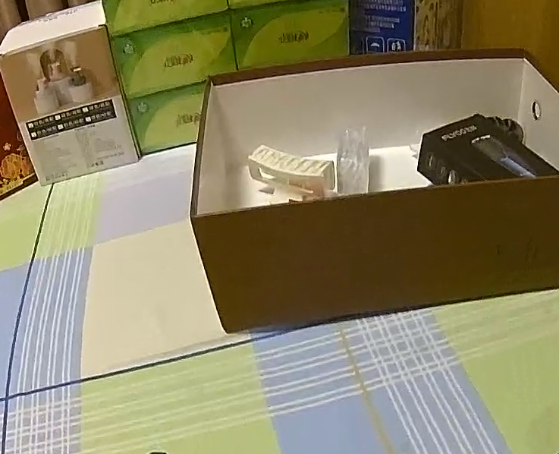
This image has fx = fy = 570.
Find which of the spot at (376, 345) and the spot at (45, 299) lies farther from the camera.
1: the spot at (376, 345)
2: the spot at (45, 299)
2
Need depth of the spot at (517, 438) from the camera.
1: 21.5 centimetres
2: 59.4 centimetres
3: 98.9 centimetres
4: 35.7 centimetres
4
How much distance separates the camera from the spot at (159, 59)?
1: 137.1 centimetres
2: 62.7 centimetres
3: 28.7 centimetres
4: 13.1 centimetres
2
